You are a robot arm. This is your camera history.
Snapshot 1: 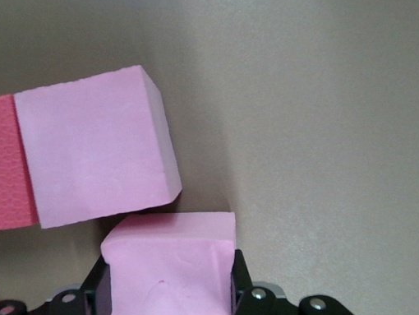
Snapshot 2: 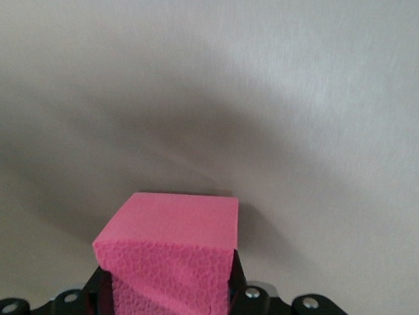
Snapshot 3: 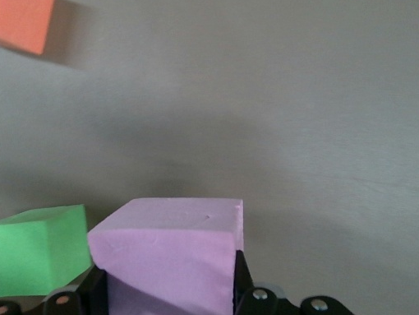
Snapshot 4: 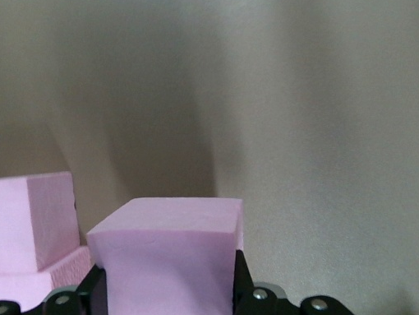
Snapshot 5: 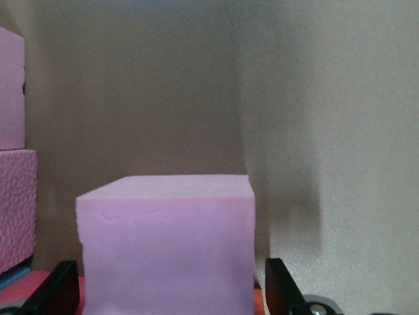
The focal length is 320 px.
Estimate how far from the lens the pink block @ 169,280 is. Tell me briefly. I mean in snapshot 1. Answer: Looks like 133 millimetres.
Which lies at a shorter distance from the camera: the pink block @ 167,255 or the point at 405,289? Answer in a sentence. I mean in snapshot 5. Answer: The pink block @ 167,255 is closest.
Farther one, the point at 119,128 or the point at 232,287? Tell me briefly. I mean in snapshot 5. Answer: The point at 119,128.
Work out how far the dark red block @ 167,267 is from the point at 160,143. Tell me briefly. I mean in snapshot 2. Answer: Just about 79 millimetres.
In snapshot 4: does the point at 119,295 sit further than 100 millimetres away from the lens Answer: yep
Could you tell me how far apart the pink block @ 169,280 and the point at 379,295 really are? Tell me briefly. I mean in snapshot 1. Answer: Best guess: 141 millimetres.
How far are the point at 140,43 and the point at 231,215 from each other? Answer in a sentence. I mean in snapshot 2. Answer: That's roughly 107 millimetres.
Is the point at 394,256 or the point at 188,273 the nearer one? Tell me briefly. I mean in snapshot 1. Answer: Looks like the point at 188,273.
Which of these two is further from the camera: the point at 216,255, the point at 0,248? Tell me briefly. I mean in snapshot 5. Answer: Probably the point at 0,248.
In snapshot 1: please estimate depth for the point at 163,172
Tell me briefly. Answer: Depth: 137 millimetres.
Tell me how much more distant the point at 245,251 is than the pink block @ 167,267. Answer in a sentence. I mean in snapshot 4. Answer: The gap is 123 millimetres.
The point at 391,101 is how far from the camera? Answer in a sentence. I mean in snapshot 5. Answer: The depth is 157 millimetres.
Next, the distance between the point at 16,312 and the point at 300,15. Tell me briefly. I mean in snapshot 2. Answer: 178 millimetres or so.
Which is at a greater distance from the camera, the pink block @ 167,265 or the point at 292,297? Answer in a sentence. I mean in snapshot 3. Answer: The more distant is the point at 292,297.
